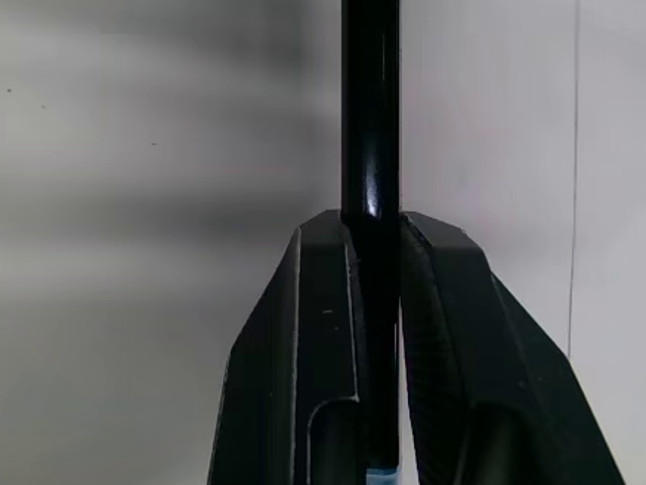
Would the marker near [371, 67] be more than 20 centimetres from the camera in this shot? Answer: Nope
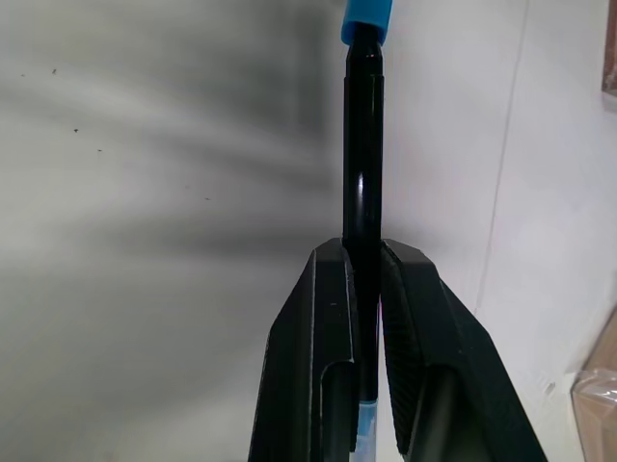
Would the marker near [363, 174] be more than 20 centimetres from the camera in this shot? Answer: Nope
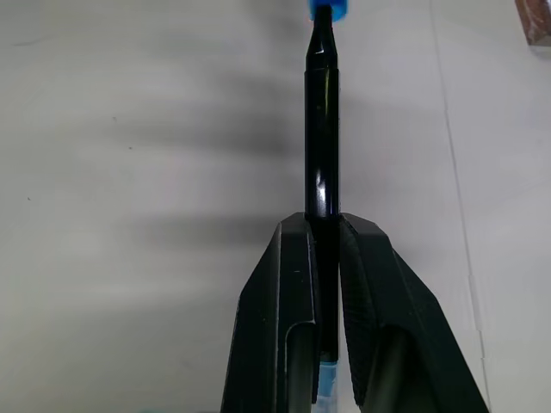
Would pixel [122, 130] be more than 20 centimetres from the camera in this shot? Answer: Nope
